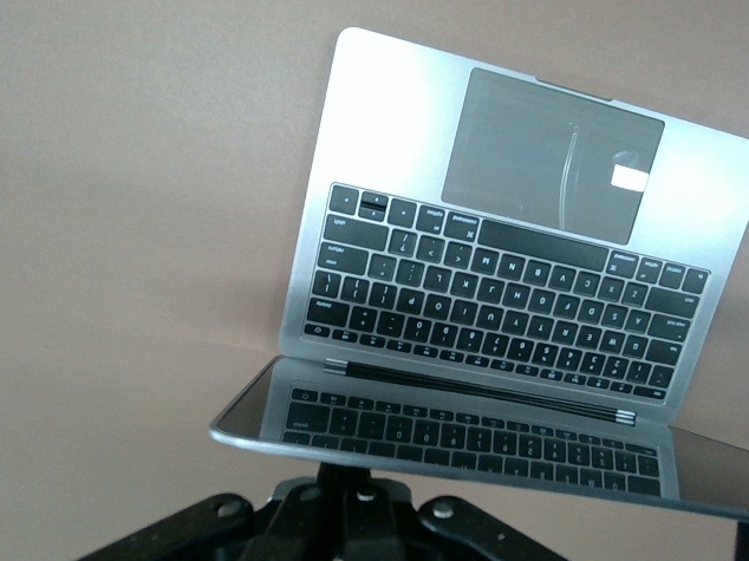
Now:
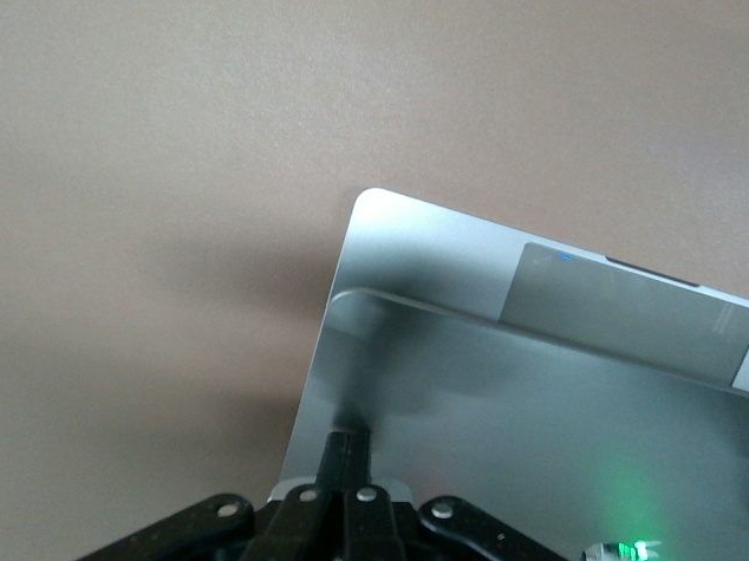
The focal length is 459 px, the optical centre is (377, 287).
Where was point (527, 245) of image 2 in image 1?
[473, 71]
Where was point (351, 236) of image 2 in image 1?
[333, 73]
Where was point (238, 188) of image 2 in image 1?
[241, 42]
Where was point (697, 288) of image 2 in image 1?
[610, 102]
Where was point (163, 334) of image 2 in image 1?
[188, 170]
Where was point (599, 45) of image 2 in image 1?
out of view
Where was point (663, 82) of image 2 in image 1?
out of view
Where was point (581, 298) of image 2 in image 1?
[519, 115]
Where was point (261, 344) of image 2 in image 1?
[268, 173]
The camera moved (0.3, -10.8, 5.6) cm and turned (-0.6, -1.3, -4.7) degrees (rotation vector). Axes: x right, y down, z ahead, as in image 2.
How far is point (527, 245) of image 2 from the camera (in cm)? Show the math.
In image 1: (473, 71)
Lens distortion: small
With the camera's turn undone = (473, 71) rotated by (0.6, 1.3, 4.7) degrees = (502, 73)
Parallax in y = 73 - 245 = -172 px
Pixels from centre = 73 - 287 = -214 px
Depth = (focal length * move down - pixels from centre * move ahead) / parallax = (459 * (-10.8) - (-214) * 5.6) / (-172) = (-4957.2 - (-1198.4)) / (-172) = -3758.8 / (-172) = 21.9 cm
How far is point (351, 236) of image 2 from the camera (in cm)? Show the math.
In image 1: (333, 73)
Lens distortion: small
With the camera's turn undone = (333, 73) rotated by (0.6, 1.3, 4.7) degrees = (361, 65)
Parallax in y = 65 - 236 = -171 px
Pixels from centre = 65 - 287 = -222 px
Depth = (focal length * move down - pixels from centre * move ahead) / parallax = (459 * (-10.8) - (-222) * 5.6) / (-171) = (-4957.2 - (-1243.2)) / (-171) = -3714 / (-171) = 21.7 cm
